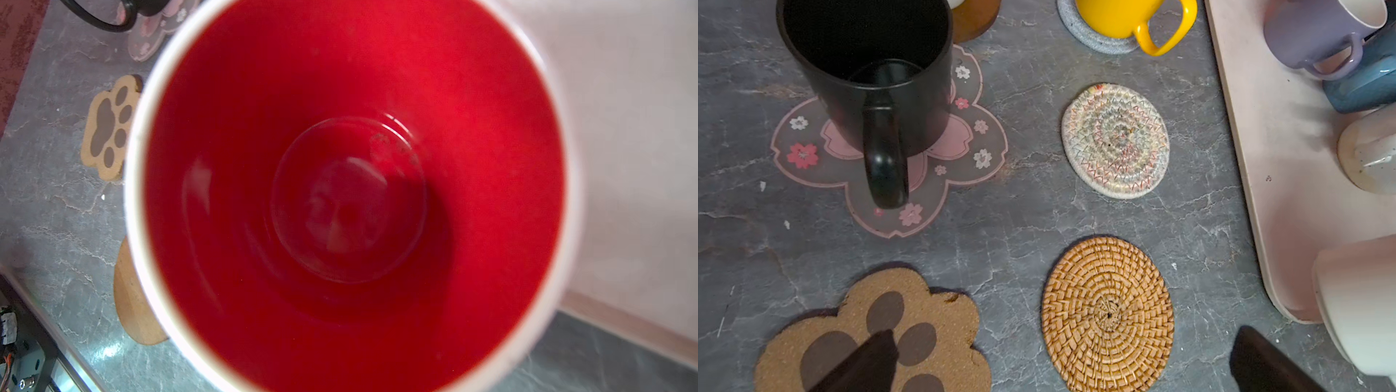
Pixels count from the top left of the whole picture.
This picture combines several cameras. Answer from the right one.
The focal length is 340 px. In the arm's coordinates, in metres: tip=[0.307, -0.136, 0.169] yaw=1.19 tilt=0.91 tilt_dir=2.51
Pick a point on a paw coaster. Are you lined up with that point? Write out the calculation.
Paw coaster: pixel (939, 325)
Where the gripper would land, going straight down: (989, 325)
Error right in the image ≈ -0.032 m
Error up in the image ≈ 0.000 m
Image right, in the arm's axes = (cos(yaw), sin(yaw)) = (cos(1.19), sin(1.19)) = (0.372, 0.928)
Image up, in the arm's axes = (-sin(yaw), cos(yaw)) = (-0.928, 0.372)
Move = error right * image right + error up * image up = -0.032 * (0.372, 0.928) + 0.000 * (-0.928, 0.372) = (-0.012, -0.030) m
Target = tip + move = (0.307, -0.136) + (-0.012, -0.030) = (0.295, -0.166) m
Length of the move = sqrt((-0.012)^2 + (-0.030)^2) = 0.032 m
Lined up (within 0.02 m)? 0.032 >= 0.02, so no
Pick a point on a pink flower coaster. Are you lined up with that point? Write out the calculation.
Pink flower coaster: pixel (964, 151)
Where the gripper would land, going straight down: (989, 325)
Error right in the image ≈ -0.029 m
Error up in the image ≈ 0.115 m
Image right, in the arm's axes = (cos(yaw), sin(yaw)) = (cos(1.19), sin(1.19)) = (0.372, 0.928)
Image up, in the arm's axes = (-sin(yaw), cos(yaw)) = (-0.928, 0.372)
Move = error right * image right + error up * image up = -0.029 * (0.372, 0.928) + 0.115 * (-0.928, 0.372) = (-0.118, 0.016) m
Target = tip + move = (0.307, -0.136) + (-0.118, 0.016) = (0.189, -0.120) m
Length of the move = sqrt((-0.118)^2 + 0.016^2) = 0.119 m
Lined up (within 0.02 m)? 0.119 >= 0.02, so no
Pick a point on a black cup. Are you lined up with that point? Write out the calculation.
Black cup: pixel (866, 53)
Where the gripper would land, going straight down: (989, 325)
Error right in the image ≈ -0.104 m
Error up in the image ≈ 0.168 m
Image right, in the arm's axes = (cos(yaw), sin(yaw)) = (cos(1.19), sin(1.19)) = (0.372, 0.928)
Image up, in the arm's axes = (-sin(yaw), cos(yaw)) = (-0.928, 0.372)
Move = error right * image right + error up * image up = -0.104 * (0.372, 0.928) + 0.168 * (-0.928, 0.372) = (-0.195, -0.034) m
Target = tip + move = (0.307, -0.136) + (-0.195, -0.034) = (0.112, -0.170) m
Length of the move = sqrt((-0.195)^2 + (-0.034)^2) = 0.198 m
Lined up (within 0.02 m)? 0.198 >= 0.02, so no
